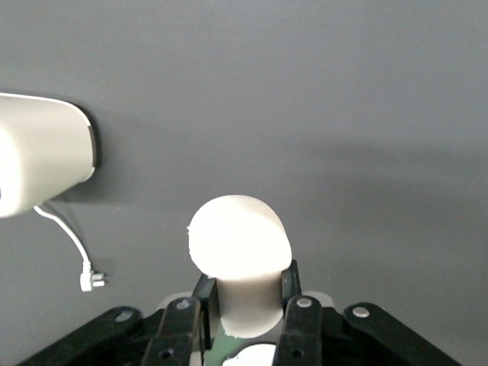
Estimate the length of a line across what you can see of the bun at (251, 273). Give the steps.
Physical size ≈ 6.8 cm
Edge pixels: (216, 198), (275, 323)
Apparent size = sqrt((275 - 216)^2 + (323 - 198)^2) = 138 px
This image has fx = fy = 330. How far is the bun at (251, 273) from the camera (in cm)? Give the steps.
Distance = focal length * physical size / apparent size = 330 * 6.8 / 138 = 16.3 cm
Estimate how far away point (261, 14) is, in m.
0.457
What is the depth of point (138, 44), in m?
0.486
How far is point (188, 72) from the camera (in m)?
0.493
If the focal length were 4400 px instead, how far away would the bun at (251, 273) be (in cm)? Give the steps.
Distance = focal length * physical size / apparent size = 4400 * 6.8 / 138 = 216.8 cm
